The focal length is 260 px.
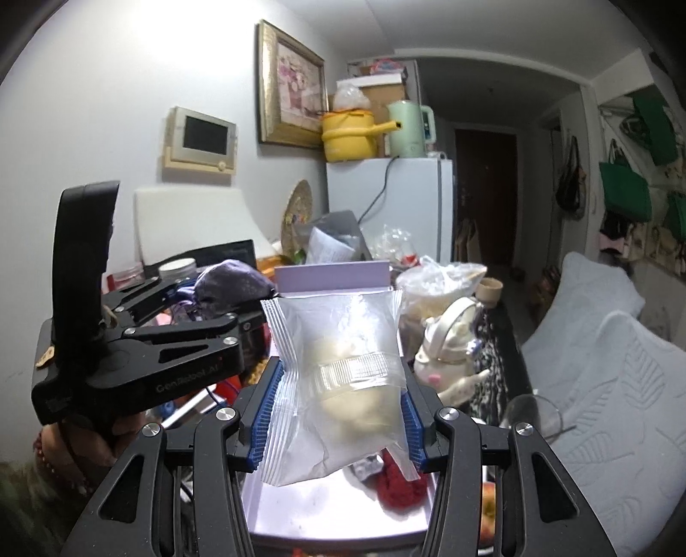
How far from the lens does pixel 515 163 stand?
264.8 centimetres

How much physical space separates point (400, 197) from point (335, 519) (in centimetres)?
98.4

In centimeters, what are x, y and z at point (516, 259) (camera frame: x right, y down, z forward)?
(253.2, -47.0, 310.1)

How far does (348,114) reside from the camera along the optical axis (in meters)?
0.83

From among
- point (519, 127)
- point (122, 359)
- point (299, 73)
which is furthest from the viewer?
point (519, 127)

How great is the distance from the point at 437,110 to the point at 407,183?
2592mm

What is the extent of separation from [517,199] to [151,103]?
3.85 meters

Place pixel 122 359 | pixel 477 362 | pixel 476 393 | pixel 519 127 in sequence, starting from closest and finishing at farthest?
pixel 122 359 → pixel 477 362 → pixel 476 393 → pixel 519 127

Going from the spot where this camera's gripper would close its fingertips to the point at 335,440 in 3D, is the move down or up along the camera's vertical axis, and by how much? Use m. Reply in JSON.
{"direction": "down", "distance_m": 0.022}

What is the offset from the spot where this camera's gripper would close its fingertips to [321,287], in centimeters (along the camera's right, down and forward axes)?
(-3.2, -4.7, 38.6)

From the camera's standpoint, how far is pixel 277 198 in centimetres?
86.9

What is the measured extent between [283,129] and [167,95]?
43.1 centimetres

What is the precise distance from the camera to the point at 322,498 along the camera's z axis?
0.27 metres

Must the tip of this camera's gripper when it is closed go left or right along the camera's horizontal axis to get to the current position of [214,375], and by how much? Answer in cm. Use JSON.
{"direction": "left", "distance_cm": 6.1}

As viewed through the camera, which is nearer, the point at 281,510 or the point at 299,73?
the point at 281,510

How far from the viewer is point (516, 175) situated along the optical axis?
2706 millimetres

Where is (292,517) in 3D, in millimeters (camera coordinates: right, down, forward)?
(-56, 280, 236)

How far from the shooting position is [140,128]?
35.7 centimetres

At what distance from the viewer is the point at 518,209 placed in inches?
112.53

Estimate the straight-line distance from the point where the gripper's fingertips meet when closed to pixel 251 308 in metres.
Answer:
0.07

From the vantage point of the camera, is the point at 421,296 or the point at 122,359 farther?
the point at 421,296

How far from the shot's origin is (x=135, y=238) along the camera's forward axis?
0.42m

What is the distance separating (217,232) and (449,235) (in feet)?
2.66

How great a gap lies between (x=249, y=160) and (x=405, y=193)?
0.57 metres

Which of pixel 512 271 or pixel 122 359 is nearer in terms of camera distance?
pixel 122 359

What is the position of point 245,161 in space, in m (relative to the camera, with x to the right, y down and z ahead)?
(-0.275, -0.394, 0.692)

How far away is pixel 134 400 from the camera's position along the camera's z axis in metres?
0.08
